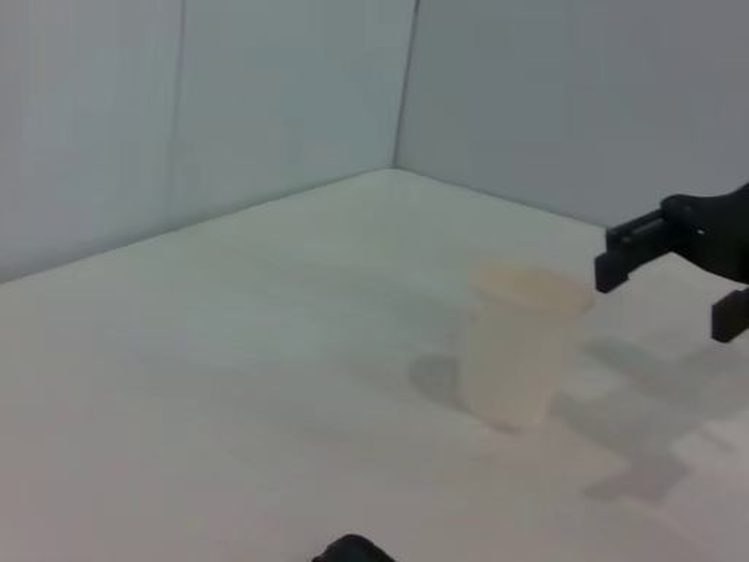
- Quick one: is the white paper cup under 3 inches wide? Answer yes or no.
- yes
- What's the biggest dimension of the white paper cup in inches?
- My estimate is 3.7 inches.
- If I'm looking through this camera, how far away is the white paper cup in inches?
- The white paper cup sits about 19.3 inches away.
